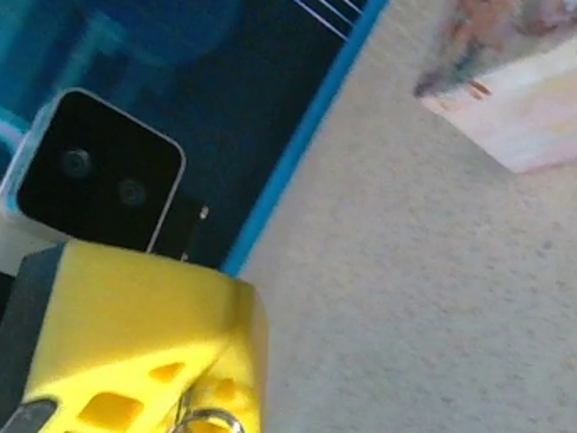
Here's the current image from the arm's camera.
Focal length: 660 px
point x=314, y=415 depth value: 46.7 centimetres
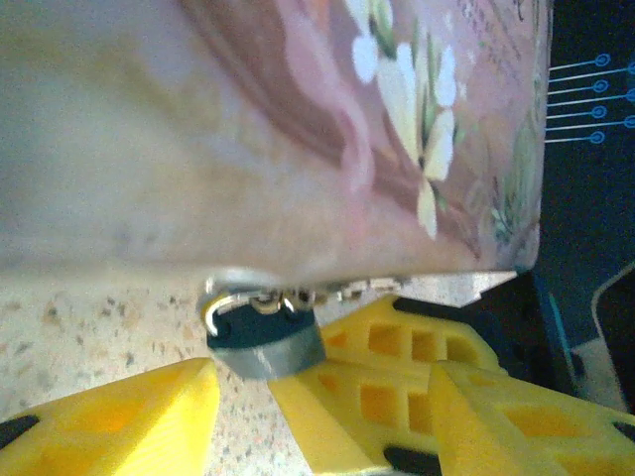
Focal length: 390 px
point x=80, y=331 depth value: 9.9 centimetres
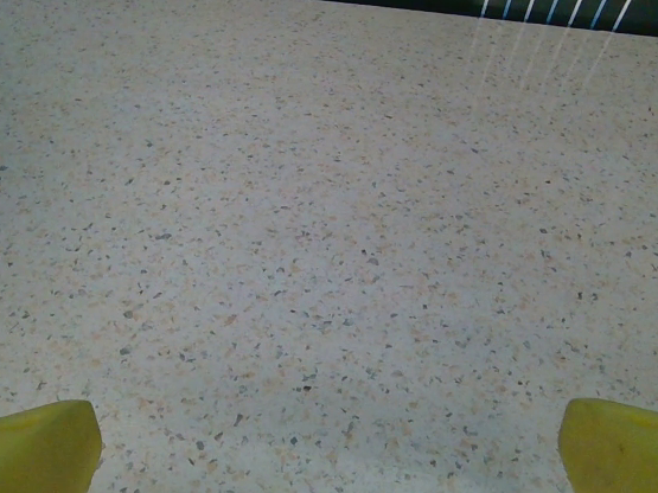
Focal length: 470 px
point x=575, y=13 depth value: 39.4 centimetres
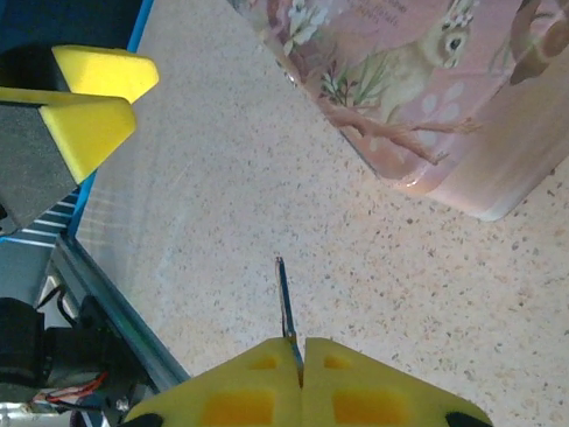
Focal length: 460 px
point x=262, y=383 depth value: 7.4 centimetres
